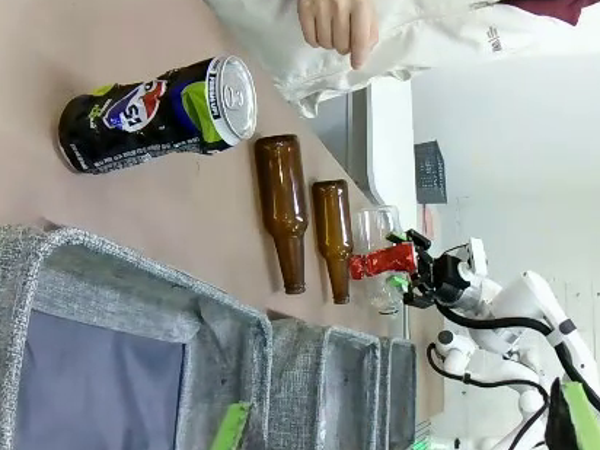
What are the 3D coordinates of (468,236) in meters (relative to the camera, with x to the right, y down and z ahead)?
(1.169, 0.071, 3.552)

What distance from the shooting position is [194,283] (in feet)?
1.120

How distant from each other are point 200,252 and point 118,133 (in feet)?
0.650

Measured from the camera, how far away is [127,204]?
408mm

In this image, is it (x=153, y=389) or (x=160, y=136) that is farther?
(x=153, y=389)

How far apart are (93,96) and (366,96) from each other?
3.388 ft

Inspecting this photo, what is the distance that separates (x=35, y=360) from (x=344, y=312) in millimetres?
657

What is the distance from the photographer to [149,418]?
0.394m

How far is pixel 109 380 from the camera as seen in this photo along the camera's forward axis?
14.17 inches

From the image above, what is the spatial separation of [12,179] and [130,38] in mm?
179

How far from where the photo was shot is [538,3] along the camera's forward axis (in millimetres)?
642

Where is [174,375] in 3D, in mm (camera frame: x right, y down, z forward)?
(-109, 127, 432)

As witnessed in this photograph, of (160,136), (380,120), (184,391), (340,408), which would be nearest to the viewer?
(160,136)

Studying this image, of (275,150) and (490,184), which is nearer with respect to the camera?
(275,150)

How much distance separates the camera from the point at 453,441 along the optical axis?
257.0 cm

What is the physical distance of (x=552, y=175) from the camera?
319.2 cm

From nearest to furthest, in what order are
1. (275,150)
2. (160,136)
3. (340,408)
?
(160,136), (275,150), (340,408)

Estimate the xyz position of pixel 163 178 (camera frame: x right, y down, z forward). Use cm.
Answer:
(-12.0, -4.2, 45.5)

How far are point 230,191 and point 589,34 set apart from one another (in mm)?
2085

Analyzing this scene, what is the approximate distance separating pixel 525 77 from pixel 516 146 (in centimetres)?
64.6

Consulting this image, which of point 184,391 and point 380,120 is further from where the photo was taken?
point 380,120

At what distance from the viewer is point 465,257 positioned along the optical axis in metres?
0.955

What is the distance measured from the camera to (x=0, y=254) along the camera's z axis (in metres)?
0.232
